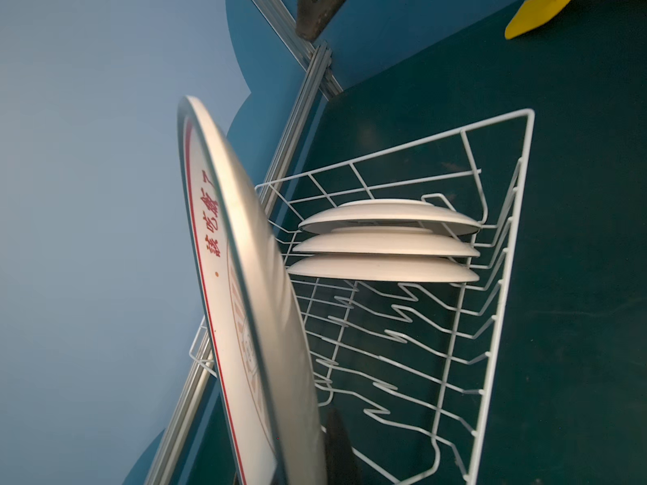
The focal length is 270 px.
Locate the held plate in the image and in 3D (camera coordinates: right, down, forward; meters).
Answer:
(249, 315), at (-0.018, 0.016, 0.062)

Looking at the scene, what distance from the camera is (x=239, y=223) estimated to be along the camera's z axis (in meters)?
0.07

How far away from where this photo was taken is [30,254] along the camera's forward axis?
0.36 m

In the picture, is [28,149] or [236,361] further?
[28,149]

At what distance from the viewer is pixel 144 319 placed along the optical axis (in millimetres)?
452

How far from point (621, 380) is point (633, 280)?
0.08m

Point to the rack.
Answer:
[517, 209]

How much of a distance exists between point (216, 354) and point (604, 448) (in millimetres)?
307

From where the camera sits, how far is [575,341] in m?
0.25

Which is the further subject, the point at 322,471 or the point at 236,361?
the point at 236,361

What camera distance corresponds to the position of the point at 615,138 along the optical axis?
30.9cm

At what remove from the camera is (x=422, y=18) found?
1.925 ft

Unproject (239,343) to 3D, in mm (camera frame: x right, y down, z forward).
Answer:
(-53, 60, 162)

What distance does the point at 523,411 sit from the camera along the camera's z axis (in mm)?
247

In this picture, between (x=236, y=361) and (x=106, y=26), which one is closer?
(x=236, y=361)

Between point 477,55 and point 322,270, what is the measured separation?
47.6 centimetres

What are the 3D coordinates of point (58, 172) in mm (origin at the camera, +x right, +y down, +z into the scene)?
(-380, -93, 383)

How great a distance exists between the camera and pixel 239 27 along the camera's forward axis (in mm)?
597

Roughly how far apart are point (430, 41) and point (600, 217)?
1.592 ft
